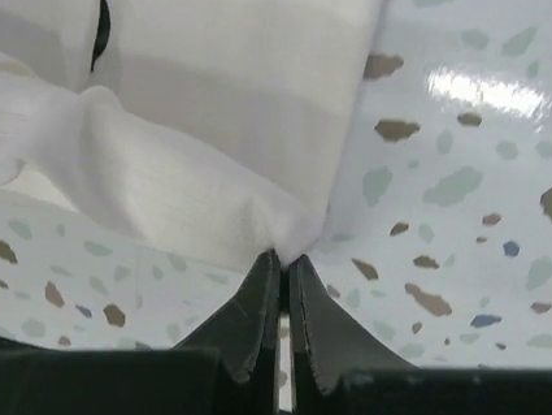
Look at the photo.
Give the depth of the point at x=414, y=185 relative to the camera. That's 0.241 metres.
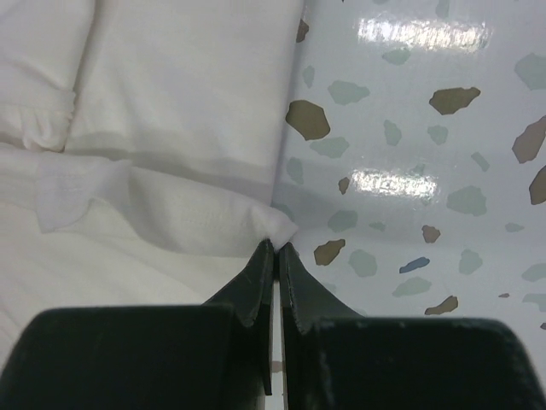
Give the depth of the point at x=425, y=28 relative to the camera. That's 0.132 metres.
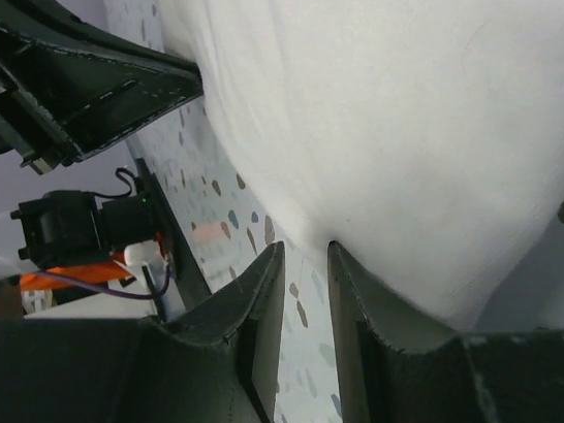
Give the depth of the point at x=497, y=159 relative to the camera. That's 0.076 metres.
